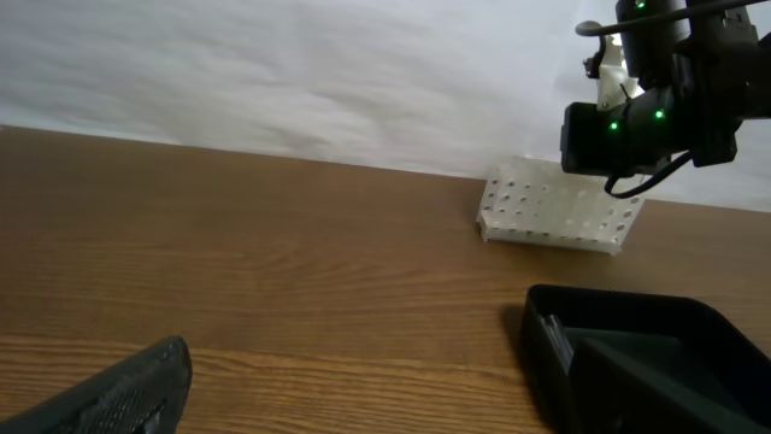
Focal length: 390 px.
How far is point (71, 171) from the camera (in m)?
0.49
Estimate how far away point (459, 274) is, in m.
0.42
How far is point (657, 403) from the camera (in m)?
0.07
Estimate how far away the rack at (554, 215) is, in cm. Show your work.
Real size ≈ 18.7 cm
Edges: (482, 196), (637, 214)
Apparent size = √((637 − 482)² + (214 − 196)²) = 156 px
Distance from the camera = focal length × real size / apparent size = 390 × 18.7 / 156 = 46.8 cm
